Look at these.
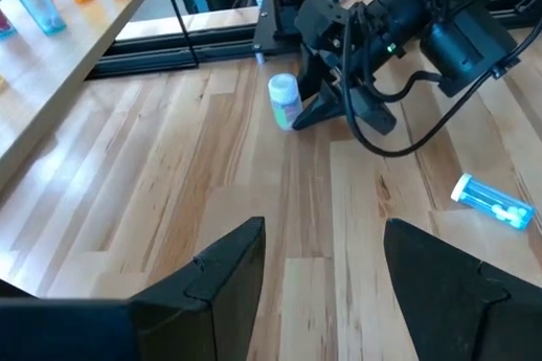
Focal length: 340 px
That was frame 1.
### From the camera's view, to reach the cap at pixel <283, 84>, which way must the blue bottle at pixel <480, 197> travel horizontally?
left

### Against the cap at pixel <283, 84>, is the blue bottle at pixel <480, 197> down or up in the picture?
down

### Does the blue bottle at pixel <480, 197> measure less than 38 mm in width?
Yes.

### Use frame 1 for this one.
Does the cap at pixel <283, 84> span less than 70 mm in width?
Yes.

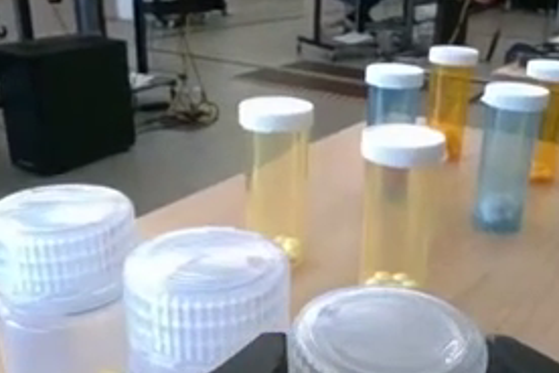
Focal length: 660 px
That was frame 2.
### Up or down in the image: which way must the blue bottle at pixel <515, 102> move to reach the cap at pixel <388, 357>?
down

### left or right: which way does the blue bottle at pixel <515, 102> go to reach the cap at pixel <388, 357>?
left

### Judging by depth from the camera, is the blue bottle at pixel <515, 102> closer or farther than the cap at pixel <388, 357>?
farther

